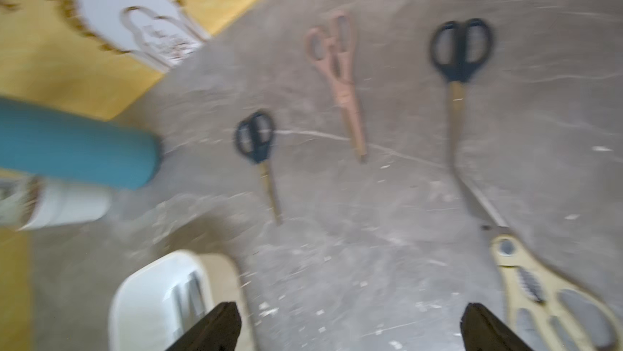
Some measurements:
left or right of the gripper, the navy-handled scissors at 255,130? From what I can see, left.
How far must you still advance to be level with the navy-handled scissors at 255,130 (m)? Around 0.289 m forward.
